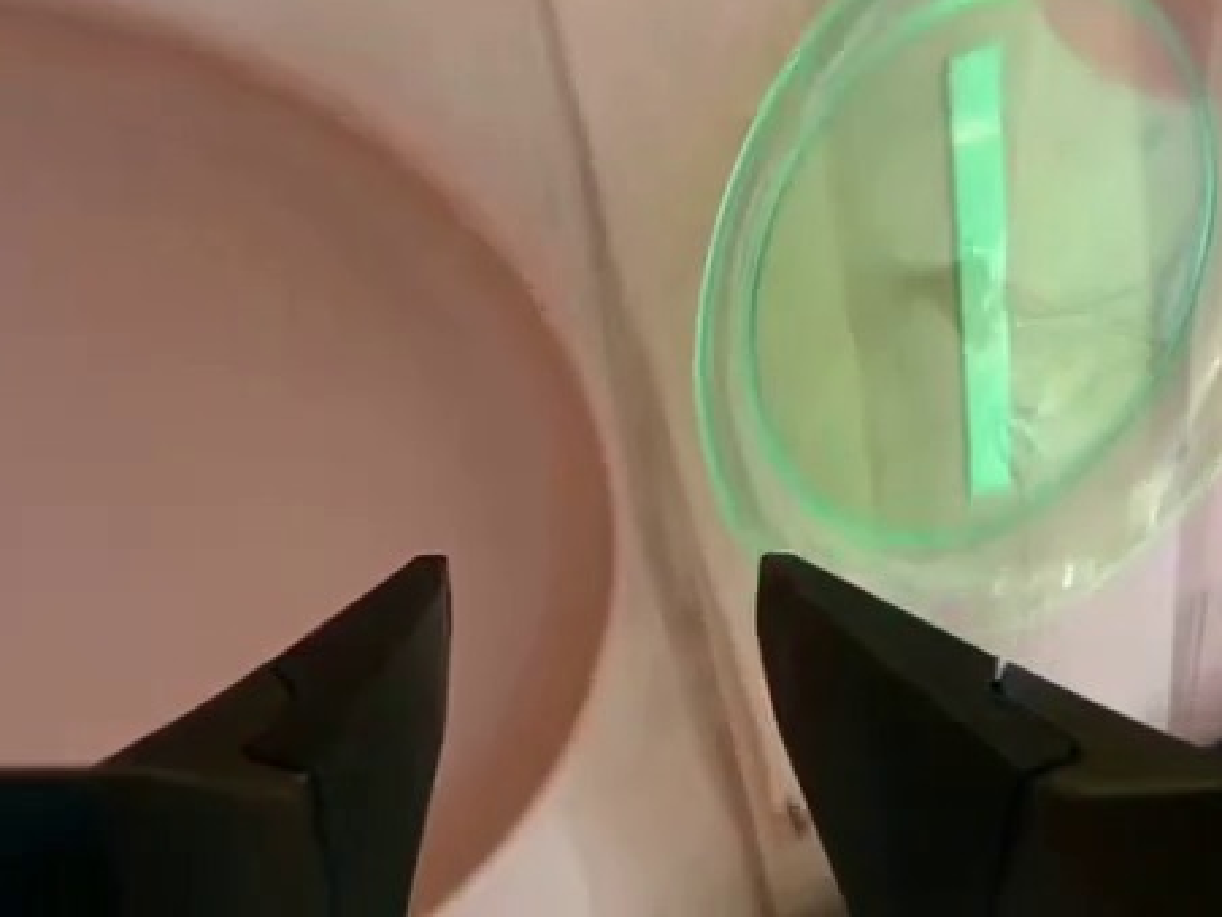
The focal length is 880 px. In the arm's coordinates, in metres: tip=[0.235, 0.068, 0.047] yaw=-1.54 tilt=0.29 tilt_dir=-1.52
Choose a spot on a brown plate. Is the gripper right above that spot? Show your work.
Brown plate: pixel (82, 377)
Going straight down, the gripper lands at: (504, 434)
Offset right in the image ≈ -0.067 m
Offset up in the image ≈ 0.018 m
Image right, in the arm's axes = (cos(yaw), sin(yaw)) = (cos(-1.54), sin(-1.54)) = (0.031, -1.000)
Image up, in the arm's axes = (-sin(yaw), cos(yaw)) = (1.000, 0.031)
Move = offset right * image right + offset up * image up = -0.067 * (0.031, -1.000) + 0.018 * (1.000, 0.031) = (0.016, 0.068) m
New position = tip + move = (0.235, 0.068) + (0.016, 0.068) = (0.251, 0.136) m
Distance to move = sqrt(0.016^2 + 0.068^2) = 0.070 m
Lined up (within 0.02 m)? 0.070 >= 0.02, so no
